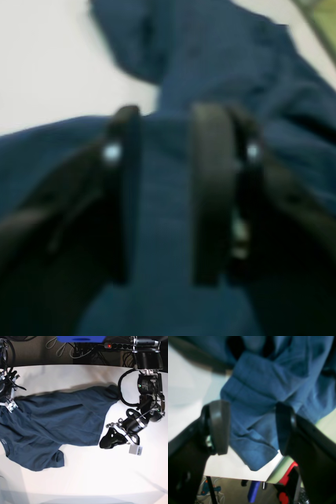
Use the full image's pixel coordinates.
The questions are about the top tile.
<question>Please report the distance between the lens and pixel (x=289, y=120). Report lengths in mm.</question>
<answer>roughly 449 mm</answer>
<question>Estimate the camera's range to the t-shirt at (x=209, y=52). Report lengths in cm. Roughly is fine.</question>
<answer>roughly 40 cm</answer>
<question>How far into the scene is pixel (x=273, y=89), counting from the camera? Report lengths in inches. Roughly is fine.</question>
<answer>roughly 17 in</answer>
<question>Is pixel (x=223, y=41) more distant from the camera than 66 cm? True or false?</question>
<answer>false</answer>
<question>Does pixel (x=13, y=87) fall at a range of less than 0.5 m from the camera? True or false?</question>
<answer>true</answer>
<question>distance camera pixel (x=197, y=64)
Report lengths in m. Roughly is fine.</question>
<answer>roughly 0.39 m</answer>
